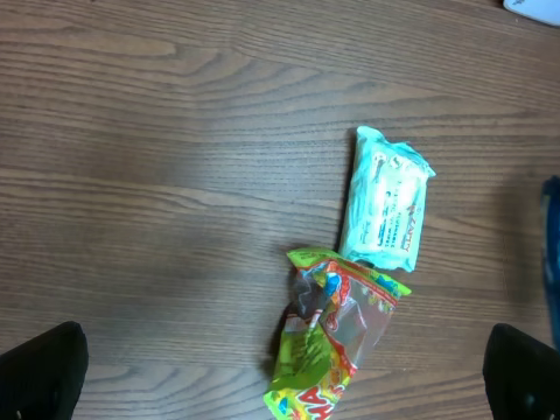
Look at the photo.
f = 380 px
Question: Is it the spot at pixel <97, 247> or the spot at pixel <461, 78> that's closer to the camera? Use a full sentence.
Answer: The spot at pixel <97, 247> and the spot at pixel <461, 78> differ in depth, and the closer of them is the spot at pixel <97, 247>.

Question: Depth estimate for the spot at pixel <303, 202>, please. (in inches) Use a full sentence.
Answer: In this image, the depth of the spot at pixel <303, 202> is roughly 14.0 inches.

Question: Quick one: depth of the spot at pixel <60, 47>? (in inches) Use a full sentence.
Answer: The depth at the spot at pixel <60, 47> is 12.1 inches.

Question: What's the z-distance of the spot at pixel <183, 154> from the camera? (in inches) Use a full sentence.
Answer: The spot at pixel <183, 154> lies at roughly 13.1 inches from the camera.

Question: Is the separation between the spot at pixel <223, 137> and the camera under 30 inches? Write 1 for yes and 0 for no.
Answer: 1

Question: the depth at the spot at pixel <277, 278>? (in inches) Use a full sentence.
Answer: The distance between the lens and the spot at pixel <277, 278> is 14.0 inches.

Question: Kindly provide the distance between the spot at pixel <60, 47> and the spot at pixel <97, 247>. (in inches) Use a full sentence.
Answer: The Euclidean distance from the spot at pixel <60, 47> to the spot at pixel <97, 247> measures 6.6 inches.

